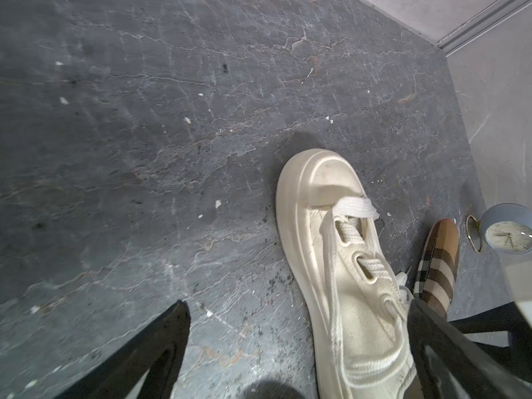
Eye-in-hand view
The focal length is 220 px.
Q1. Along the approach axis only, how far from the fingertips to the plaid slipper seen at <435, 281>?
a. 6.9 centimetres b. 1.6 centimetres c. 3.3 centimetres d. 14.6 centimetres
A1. d.

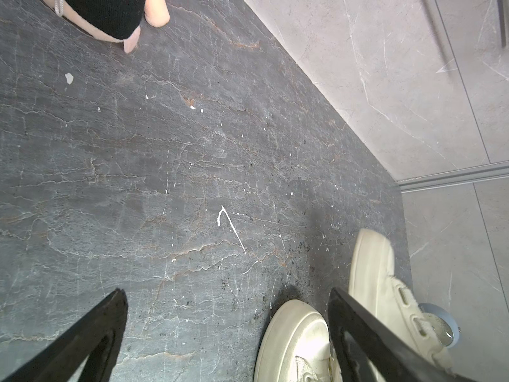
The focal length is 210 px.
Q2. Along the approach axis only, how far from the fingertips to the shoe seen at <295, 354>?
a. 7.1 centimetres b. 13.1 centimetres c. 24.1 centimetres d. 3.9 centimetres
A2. a.

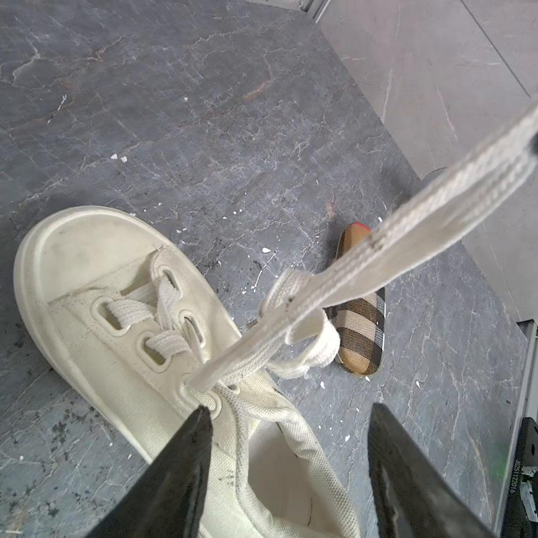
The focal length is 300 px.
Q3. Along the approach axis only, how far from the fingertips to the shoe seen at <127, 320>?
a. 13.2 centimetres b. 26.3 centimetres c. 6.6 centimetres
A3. c.

